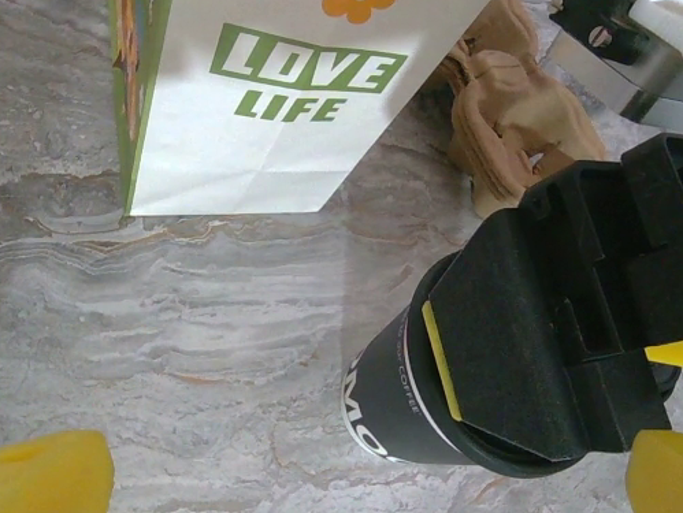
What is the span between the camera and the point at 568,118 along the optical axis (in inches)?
14.72

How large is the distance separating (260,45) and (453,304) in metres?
0.113

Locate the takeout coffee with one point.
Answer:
(389, 385)

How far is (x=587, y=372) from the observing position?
118 millimetres

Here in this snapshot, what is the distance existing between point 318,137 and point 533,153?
0.214 meters

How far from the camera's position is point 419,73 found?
224mm

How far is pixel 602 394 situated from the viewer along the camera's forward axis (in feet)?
0.377

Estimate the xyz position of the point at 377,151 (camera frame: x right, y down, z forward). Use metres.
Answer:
(0.025, -0.072, 0.369)

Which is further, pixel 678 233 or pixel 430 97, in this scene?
pixel 430 97

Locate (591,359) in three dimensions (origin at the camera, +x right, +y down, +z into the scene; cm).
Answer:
(5.6, 2.3, 11.7)

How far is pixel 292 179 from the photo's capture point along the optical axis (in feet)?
0.921

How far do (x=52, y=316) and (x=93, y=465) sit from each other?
18.6cm

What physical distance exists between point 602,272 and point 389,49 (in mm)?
128

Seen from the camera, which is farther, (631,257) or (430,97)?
(430,97)

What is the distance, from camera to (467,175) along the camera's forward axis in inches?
15.35

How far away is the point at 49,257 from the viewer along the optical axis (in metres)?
0.261

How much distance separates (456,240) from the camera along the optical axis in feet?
1.194
